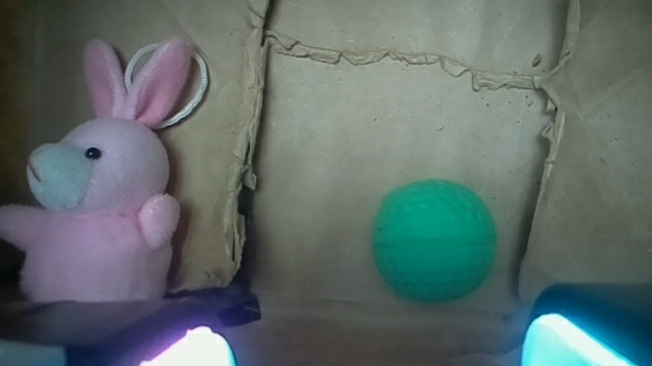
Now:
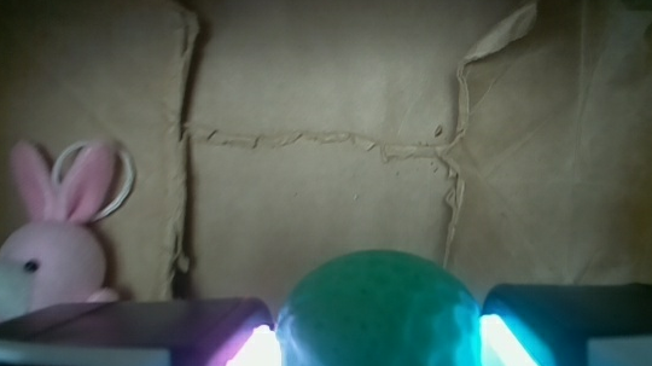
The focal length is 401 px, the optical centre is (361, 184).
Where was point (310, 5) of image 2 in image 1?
out of view
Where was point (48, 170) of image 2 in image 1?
[121, 70]
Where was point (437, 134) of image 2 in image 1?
[535, 64]
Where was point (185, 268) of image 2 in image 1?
[252, 186]
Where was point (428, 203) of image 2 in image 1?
[519, 140]
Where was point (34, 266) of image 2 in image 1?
[96, 153]
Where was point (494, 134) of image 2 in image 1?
[600, 67]
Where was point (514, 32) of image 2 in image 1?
out of view
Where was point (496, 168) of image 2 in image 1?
[599, 106]
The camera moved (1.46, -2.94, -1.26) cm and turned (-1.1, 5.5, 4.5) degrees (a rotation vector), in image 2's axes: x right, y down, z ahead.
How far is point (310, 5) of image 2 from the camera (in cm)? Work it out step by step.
In image 1: out of view, so can't triangulate
Estimated depth ≈ 14.3 cm
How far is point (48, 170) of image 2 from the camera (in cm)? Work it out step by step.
In image 1: (121, 70)
Lens distortion: too large to triangulate
Estimated depth ≈ 13.4 cm
